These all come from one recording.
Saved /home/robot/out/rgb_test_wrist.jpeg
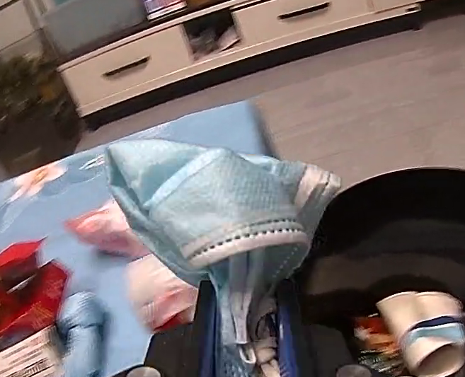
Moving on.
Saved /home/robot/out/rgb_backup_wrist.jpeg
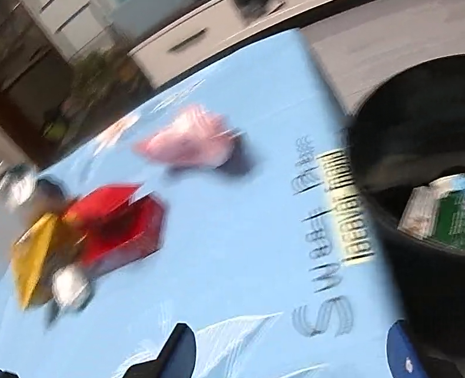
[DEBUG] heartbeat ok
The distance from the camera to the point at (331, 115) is 31.8 centimeters.
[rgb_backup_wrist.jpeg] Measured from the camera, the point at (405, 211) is 31.9 centimeters away.
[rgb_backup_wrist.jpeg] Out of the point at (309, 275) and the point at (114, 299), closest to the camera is the point at (309, 275).
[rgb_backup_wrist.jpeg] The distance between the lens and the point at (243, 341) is 20.0 centimeters.
